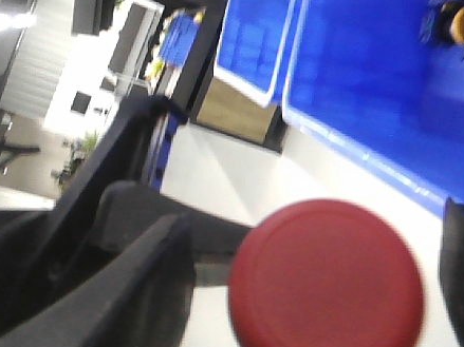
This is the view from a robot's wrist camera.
1. If the red button at (326, 292) were nudged away from the picture's centre line, which way would it travel, left or right?
Right.
2. To protect a centred gripper from the red button at (326, 292), on which side should a bumper pad go, right or left?
Right.
